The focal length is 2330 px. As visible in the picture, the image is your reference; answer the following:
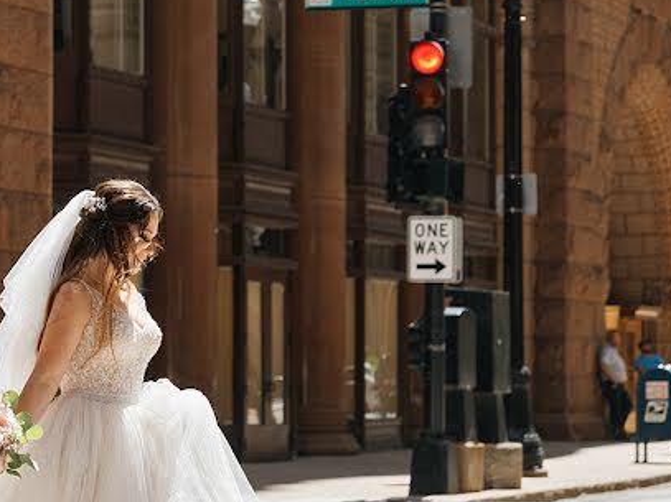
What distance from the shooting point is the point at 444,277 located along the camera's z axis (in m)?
23.6

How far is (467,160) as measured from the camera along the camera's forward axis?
3751 cm

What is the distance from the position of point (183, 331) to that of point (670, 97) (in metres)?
21.0

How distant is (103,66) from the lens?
27310mm

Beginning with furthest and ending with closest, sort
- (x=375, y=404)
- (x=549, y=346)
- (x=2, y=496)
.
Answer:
(x=549, y=346) → (x=375, y=404) → (x=2, y=496)

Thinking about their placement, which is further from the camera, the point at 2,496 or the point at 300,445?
the point at 300,445

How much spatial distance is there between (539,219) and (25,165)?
56.5 feet

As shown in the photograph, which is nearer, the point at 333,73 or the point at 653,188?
the point at 333,73

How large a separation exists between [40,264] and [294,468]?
2080 cm

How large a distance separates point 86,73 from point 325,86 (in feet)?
19.4

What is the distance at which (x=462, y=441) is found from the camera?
2414 centimetres

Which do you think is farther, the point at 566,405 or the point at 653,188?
the point at 653,188

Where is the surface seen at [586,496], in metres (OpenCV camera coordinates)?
(2.69, 2.63, 25.02)

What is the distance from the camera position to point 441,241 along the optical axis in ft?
77.3

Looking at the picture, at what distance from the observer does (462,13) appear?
23.9 meters

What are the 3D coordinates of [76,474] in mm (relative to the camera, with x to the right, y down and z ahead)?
(-860, 745, 7708)

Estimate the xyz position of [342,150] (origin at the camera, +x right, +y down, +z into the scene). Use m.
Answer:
(0.09, -1.39, 32.28)

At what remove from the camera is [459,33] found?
23.8 metres

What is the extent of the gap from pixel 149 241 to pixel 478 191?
3029 cm

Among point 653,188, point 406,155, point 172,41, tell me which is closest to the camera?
point 406,155

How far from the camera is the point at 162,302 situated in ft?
91.6

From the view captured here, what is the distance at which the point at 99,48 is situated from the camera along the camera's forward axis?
2733cm

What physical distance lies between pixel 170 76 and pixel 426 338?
19.8 ft
